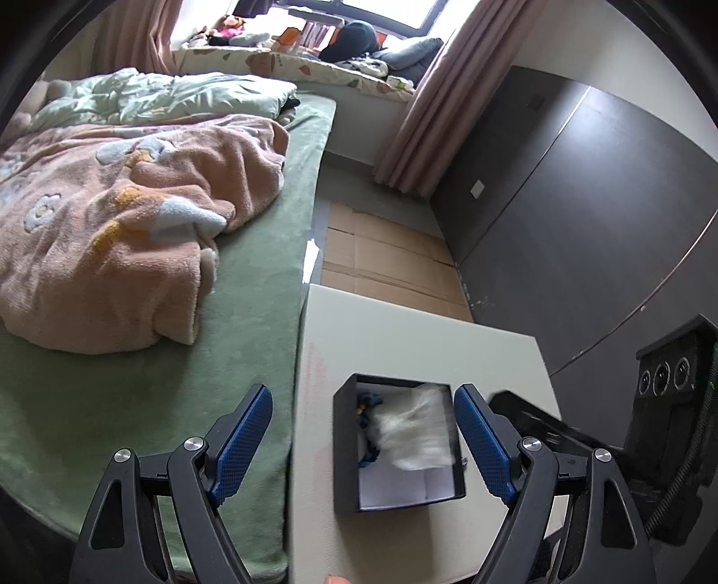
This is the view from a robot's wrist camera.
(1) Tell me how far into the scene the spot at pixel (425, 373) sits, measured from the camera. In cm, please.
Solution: Estimated at 33.2 cm.
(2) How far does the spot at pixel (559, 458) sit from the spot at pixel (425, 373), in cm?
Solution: roughly 26.7 cm
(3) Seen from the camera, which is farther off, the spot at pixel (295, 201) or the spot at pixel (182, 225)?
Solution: The spot at pixel (295, 201) is farther.
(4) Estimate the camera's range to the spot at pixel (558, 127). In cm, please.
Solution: About 73.5 cm.
